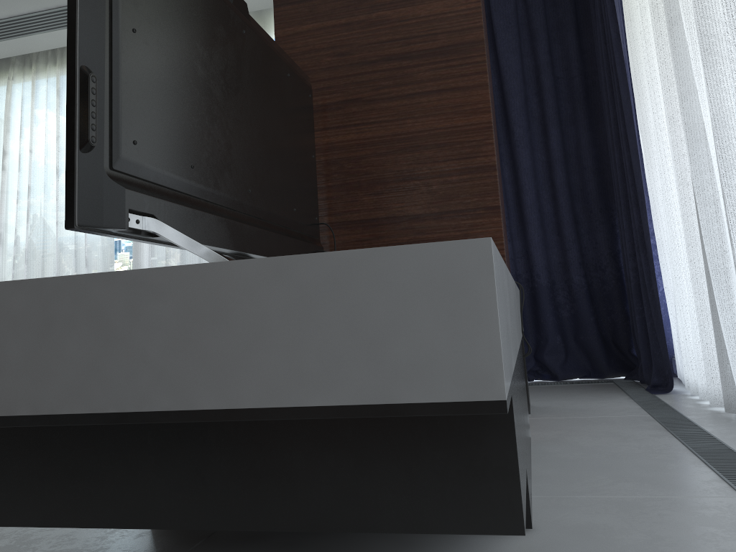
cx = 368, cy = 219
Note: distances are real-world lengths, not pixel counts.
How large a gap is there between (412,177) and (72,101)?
54.0 inches

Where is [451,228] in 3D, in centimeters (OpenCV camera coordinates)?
(29, 3, 219)

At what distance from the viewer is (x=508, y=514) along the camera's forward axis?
2.84 feet

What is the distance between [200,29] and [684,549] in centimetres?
139

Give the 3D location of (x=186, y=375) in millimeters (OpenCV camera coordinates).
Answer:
(-234, 202, 820)

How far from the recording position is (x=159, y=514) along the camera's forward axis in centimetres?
99

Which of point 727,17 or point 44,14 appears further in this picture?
point 44,14

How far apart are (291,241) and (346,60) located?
87 cm

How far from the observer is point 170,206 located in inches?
47.8

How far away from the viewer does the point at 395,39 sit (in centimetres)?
234

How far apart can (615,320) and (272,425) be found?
3.05 m

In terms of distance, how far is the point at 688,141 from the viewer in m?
2.29

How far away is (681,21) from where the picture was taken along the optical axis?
2.35 meters

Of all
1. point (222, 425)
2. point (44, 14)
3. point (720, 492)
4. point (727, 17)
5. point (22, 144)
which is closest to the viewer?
point (222, 425)

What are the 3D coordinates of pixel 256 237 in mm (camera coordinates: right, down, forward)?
(-280, 46, 1590)

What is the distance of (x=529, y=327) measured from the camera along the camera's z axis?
3733 mm

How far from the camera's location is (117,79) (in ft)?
3.64

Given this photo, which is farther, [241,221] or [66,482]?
[241,221]

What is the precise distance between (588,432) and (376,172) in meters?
1.14

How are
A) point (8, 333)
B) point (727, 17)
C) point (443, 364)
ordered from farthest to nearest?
point (727, 17) > point (8, 333) > point (443, 364)

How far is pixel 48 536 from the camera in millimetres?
1363

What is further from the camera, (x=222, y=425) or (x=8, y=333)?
(x=222, y=425)

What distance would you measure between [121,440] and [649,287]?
8.70 feet
